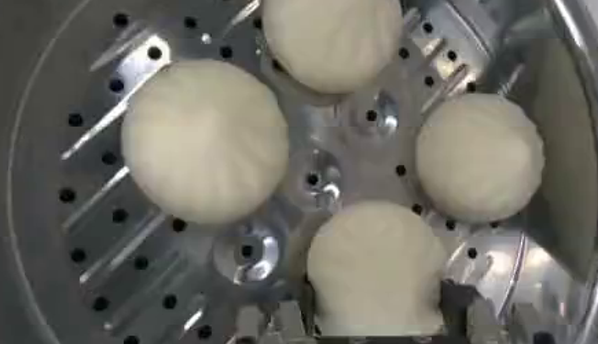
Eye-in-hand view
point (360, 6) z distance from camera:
21.0 cm
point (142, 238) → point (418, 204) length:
14.7 cm
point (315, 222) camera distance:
24.1 cm
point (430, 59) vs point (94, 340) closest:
point (94, 340)
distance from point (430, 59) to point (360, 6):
7.4 cm
